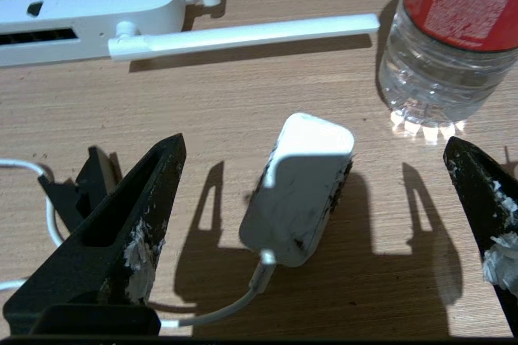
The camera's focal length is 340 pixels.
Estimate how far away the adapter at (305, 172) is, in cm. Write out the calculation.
True size ≈ 5.2 cm
Opposite edges: (270, 251), (329, 121)
Size in pixels = sqrt((329 - 270)^2 + (251 - 121)^2) = 143 px
Depth = focal length * true size / size in pixels = 340 * 5.2 / 143 = 12.4 cm
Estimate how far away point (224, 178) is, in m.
0.181
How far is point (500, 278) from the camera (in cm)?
8.4
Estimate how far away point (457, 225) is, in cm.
16.8
